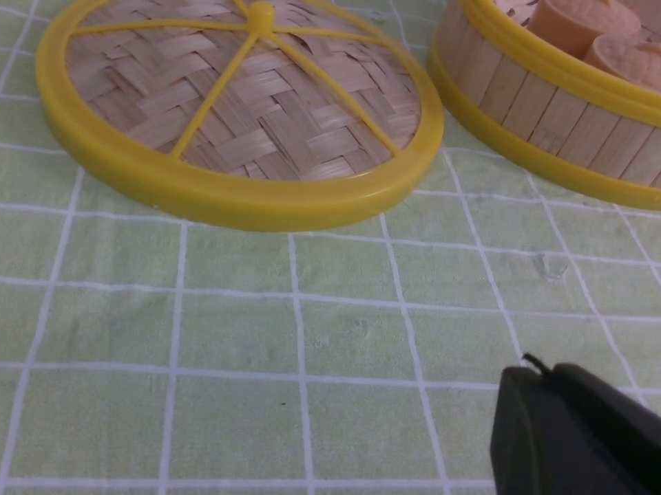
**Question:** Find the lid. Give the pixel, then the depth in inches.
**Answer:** (244, 117), 11 inches

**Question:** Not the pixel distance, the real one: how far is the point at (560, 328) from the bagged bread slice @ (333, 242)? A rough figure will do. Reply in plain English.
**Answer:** The camera can't see the bagged bread slice from here.

